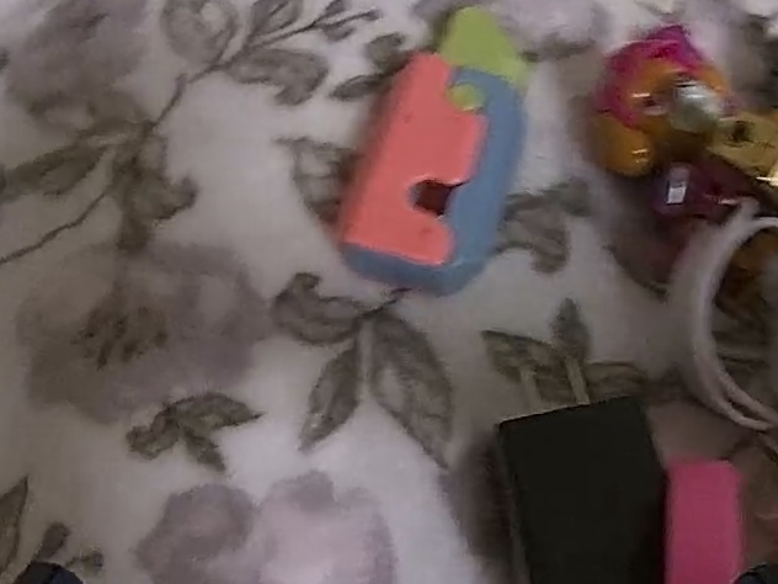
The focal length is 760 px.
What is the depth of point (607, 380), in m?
0.21
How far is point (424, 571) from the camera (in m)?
0.19
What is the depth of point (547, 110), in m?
0.23
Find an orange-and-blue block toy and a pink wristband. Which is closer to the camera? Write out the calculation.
Orange-and-blue block toy: pixel (436, 171), depth ≈ 20.4 cm
Pink wristband: pixel (702, 494), depth ≈ 15.7 cm
Comparison: 15.7 < 20.4
Answer: pink wristband
